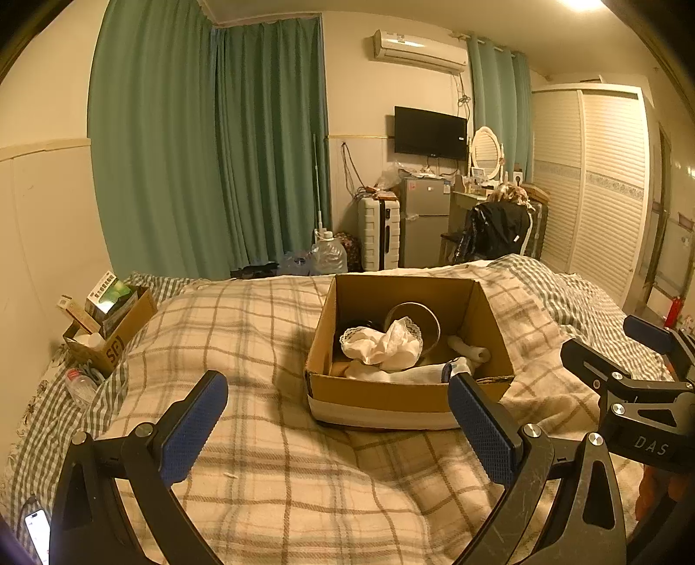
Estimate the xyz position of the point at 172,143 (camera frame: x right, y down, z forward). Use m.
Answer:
(-0.905, -0.839, 1.075)

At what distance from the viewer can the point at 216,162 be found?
1.86 m

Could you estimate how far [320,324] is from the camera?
30.5cm

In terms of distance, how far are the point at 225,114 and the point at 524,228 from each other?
7.775 ft

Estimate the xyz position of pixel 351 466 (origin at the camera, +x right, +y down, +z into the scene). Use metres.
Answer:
(0.014, 0.180, 0.243)

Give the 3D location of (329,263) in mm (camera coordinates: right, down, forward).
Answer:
(-53, -227, 1780)

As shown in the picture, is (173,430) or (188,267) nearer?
(173,430)

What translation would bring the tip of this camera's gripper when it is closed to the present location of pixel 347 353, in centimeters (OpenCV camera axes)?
(1.2, 3.3, 18.4)

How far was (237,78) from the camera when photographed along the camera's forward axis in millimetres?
1608

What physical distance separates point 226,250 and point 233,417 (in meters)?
2.10

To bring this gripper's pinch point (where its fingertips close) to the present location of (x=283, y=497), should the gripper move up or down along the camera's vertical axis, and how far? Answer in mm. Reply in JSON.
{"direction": "down", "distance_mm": 140}

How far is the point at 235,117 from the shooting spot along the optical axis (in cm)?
178.2

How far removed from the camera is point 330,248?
1767 millimetres

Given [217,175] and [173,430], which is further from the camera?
[217,175]

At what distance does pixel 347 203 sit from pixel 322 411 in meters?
2.19

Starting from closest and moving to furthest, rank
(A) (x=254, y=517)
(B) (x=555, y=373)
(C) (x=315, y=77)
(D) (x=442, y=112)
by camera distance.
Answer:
(A) (x=254, y=517) < (B) (x=555, y=373) < (C) (x=315, y=77) < (D) (x=442, y=112)

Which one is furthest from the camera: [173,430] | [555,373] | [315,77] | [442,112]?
[442,112]

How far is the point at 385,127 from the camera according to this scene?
1.95 m

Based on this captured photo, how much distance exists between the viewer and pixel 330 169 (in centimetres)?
210.8

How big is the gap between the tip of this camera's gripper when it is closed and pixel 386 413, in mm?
162

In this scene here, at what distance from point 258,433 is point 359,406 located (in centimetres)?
10.7

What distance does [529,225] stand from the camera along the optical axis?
1230 millimetres

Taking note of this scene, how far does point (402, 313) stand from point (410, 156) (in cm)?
216.1

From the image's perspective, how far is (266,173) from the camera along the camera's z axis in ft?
6.77

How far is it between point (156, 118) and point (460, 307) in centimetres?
147.0

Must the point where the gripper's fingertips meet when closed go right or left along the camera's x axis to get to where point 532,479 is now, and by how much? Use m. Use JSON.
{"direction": "right", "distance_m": 0.051}

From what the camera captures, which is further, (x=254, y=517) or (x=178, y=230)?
(x=178, y=230)
